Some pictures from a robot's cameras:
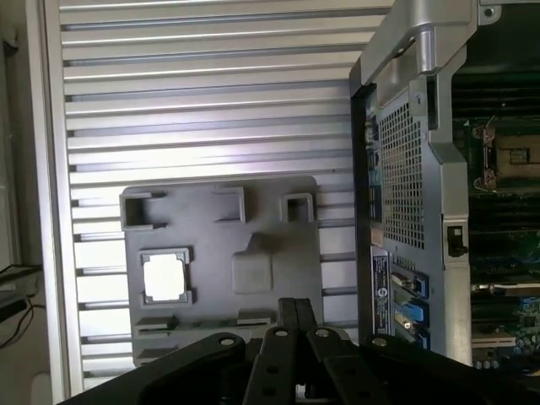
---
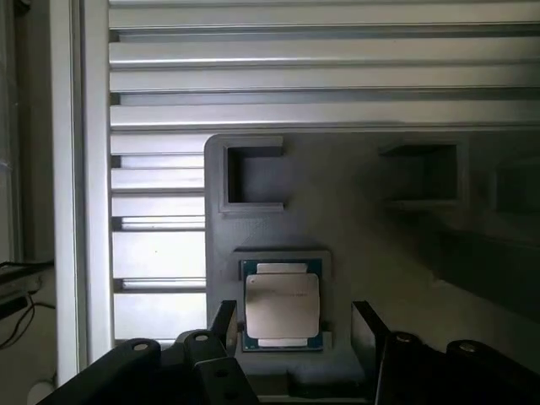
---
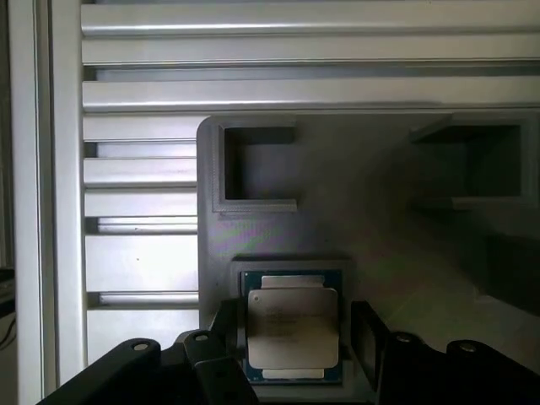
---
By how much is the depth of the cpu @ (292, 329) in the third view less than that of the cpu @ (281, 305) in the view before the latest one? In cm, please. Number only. 3.8
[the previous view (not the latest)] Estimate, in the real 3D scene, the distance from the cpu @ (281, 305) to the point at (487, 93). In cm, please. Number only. 18.4
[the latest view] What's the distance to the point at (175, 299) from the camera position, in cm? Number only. 17.4
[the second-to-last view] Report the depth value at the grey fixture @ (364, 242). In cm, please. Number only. 20.3
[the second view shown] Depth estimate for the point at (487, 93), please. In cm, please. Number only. 20.8
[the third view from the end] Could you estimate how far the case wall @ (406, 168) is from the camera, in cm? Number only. 25.9
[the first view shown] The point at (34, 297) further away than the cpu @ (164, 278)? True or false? true
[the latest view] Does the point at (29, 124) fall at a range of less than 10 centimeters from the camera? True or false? false
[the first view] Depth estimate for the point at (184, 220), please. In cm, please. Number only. 36.9
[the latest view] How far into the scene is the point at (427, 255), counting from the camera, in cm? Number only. 16.5
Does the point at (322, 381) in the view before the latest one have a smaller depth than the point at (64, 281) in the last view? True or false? false
